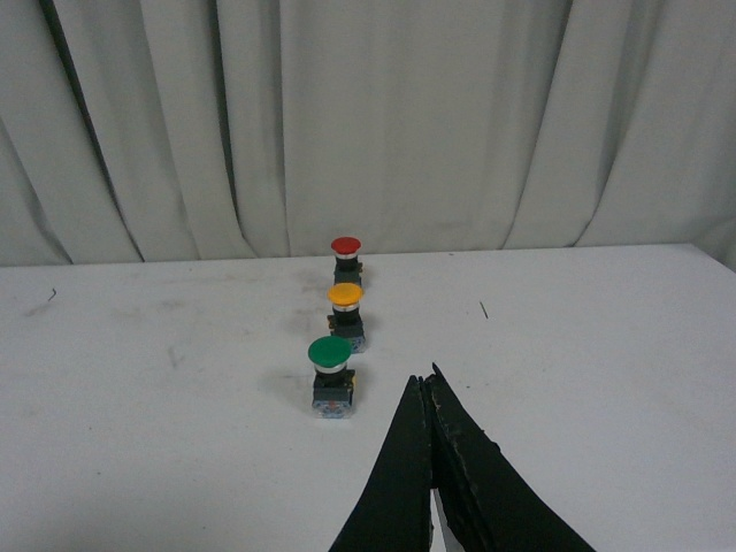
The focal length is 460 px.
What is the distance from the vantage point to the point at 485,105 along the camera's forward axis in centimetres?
57.5

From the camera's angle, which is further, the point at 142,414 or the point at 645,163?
the point at 645,163

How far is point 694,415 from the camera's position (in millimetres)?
427

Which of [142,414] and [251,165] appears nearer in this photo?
[142,414]

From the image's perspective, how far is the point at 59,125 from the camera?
57.1cm

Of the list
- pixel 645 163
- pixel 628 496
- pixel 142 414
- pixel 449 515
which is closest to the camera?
pixel 449 515

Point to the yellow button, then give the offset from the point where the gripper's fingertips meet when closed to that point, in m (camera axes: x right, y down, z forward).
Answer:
[346,311], offset (-0.031, 0.008, 0.382)

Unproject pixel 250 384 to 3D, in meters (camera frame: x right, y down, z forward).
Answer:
(-0.123, 0.107, 0.472)

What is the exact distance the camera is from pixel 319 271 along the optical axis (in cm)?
67.2

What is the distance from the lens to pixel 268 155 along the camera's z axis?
0.607 m

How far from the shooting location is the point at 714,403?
44.1 centimetres

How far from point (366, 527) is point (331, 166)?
58.5cm

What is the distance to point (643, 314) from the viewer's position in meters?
0.566

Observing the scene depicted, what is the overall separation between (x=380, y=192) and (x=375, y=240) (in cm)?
8.3

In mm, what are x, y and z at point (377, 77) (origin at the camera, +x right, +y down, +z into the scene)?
(10, -247, 551)

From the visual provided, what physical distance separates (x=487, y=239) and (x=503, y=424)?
0.348 metres

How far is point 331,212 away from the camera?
659 mm

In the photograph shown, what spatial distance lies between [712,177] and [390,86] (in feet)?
1.595
